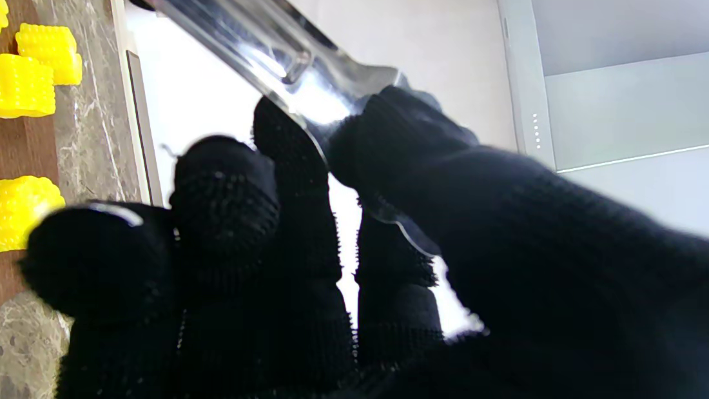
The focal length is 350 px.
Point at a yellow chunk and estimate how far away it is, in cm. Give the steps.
Location: (8, 78)
Edges: (7, 54), (9, 117)
Size in pixels = sqrt((9 - 7)^2 + (117 - 54)^2) = 63 px
Physical size: about 3.8 cm
Distance from the camera = focal length * physical size / size in pixels = 350 * 3.8 / 63 = 21.1 cm
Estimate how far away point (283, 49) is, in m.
0.09
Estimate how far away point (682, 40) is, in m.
0.61
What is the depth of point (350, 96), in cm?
9.7
